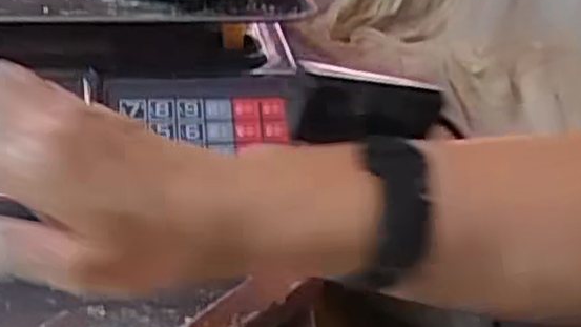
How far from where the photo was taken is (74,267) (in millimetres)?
289

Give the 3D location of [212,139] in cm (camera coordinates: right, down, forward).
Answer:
(-4.8, -1.5, 49.2)

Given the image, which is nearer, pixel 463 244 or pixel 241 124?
pixel 463 244

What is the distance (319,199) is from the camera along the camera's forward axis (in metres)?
0.316

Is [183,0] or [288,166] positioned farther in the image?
[183,0]

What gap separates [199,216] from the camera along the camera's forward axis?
296 millimetres

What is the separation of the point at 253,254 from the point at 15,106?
4.20 inches

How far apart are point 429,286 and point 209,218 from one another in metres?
0.105

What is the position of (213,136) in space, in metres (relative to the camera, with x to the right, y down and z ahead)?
(-0.047, -0.016, 0.491)

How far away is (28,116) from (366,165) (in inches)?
5.28

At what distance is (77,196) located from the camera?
0.904ft

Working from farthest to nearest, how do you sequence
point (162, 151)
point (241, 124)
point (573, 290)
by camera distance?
point (241, 124), point (573, 290), point (162, 151)

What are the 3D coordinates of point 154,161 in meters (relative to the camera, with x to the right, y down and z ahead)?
(-0.051, -0.001, 0.302)

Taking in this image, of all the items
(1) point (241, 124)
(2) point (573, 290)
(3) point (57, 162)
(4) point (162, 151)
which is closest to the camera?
(3) point (57, 162)

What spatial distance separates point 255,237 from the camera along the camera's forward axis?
12.06 inches

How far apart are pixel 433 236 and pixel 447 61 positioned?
0.506 meters

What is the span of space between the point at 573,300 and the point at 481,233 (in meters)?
0.054

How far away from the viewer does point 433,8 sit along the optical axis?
97.2cm

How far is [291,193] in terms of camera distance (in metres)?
0.316

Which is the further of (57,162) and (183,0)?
(183,0)

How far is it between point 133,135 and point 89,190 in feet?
0.125

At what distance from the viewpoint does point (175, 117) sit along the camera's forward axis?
1.603 feet

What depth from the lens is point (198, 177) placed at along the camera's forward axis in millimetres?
306
